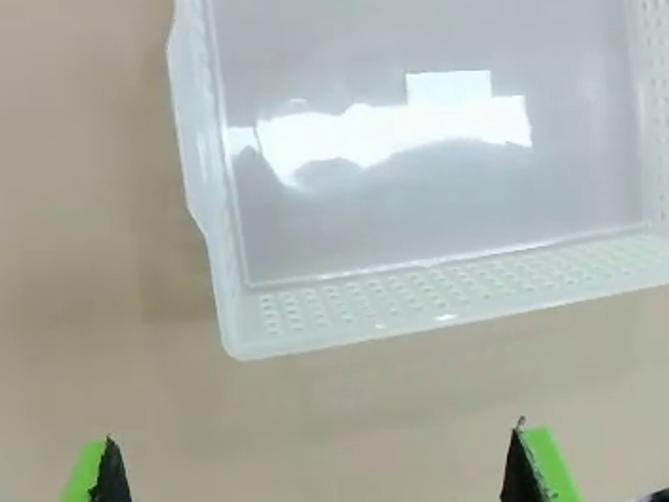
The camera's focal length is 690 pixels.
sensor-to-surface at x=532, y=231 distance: 40 centimetres
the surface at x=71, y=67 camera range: 34 centimetres
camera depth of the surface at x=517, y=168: 39 centimetres
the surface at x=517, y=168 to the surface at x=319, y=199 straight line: 12 centimetres
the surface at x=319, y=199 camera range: 38 centimetres
